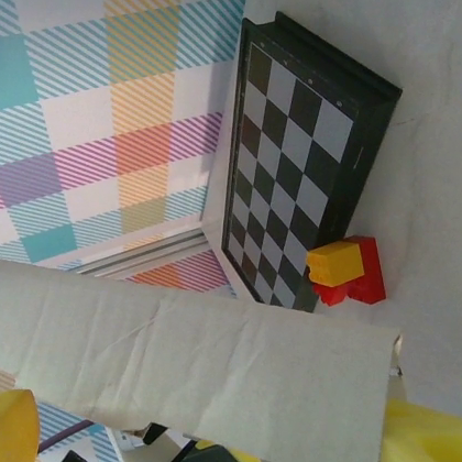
gripper aperture needed for the yellow brick at x=336, y=265, in millimeters?
=> 49
need distance the paper box at x=279, y=384 to the yellow brick at x=336, y=265
Measure in millimeters.
=> 355
Order the yellow brick at x=336, y=265 and the paper box by distance to the camera: which is closest?
=> paper box
